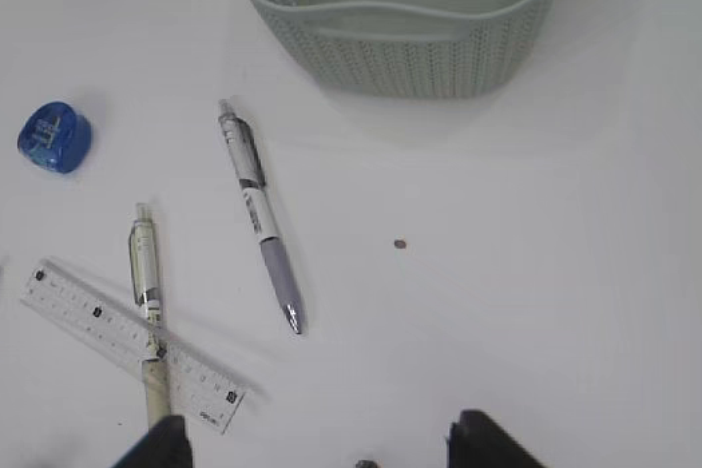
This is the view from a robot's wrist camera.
closest to cam between the blue sharpener at pixel (54, 139) and the ruler at pixel (207, 393)?
(A) the ruler
(B) the blue sharpener
-> A
How wide is the blue sharpener at pixel (54, 139), for grasping purposes?
(A) 38 mm
(B) 19 mm
-> A
how far the ruler at pixel (207, 393) from the blue sharpener at pixel (54, 139)
(A) 132 mm
(B) 185 mm
-> B
